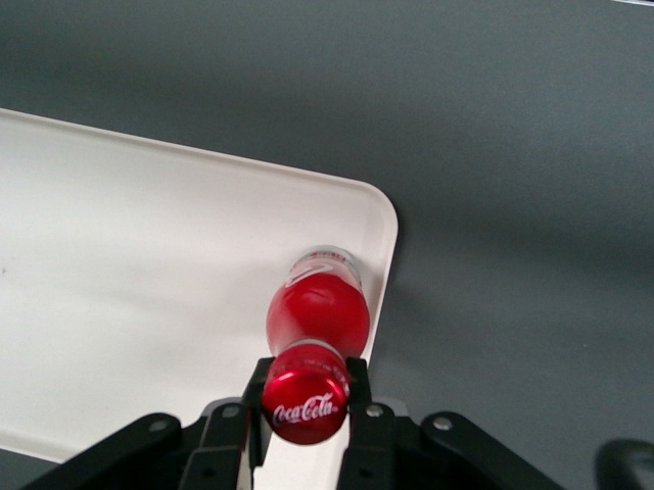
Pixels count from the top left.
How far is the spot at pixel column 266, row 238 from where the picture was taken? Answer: about 30.8 centimeters
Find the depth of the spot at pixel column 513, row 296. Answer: about 30.2 centimeters
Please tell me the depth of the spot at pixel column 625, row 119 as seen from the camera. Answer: about 30.0 centimeters
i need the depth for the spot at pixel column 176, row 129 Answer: about 31.2 centimeters
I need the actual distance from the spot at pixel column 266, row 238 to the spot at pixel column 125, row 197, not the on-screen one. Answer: about 11.9 centimeters
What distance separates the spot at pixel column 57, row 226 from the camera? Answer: about 31.5 centimeters
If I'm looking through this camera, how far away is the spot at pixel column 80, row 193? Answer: about 31.4 centimeters
